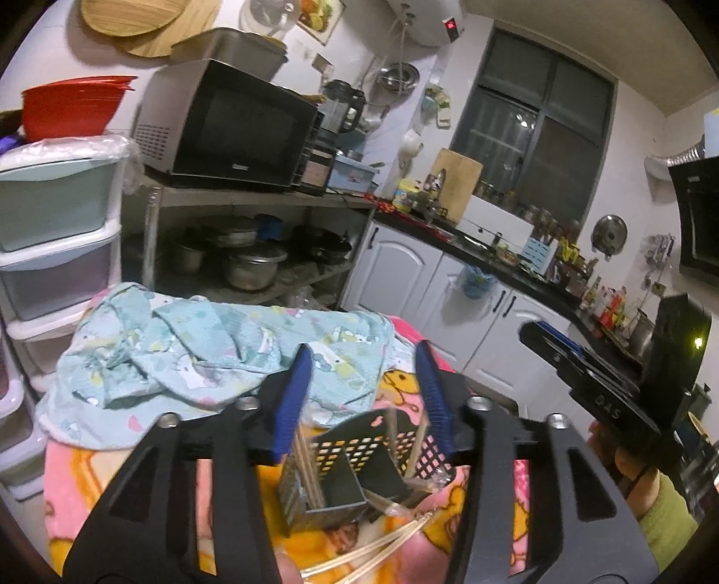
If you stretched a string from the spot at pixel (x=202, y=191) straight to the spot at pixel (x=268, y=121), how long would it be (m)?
0.24 meters
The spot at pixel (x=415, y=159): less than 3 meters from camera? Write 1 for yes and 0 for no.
1
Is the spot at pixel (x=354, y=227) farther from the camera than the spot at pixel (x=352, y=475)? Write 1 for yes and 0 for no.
1
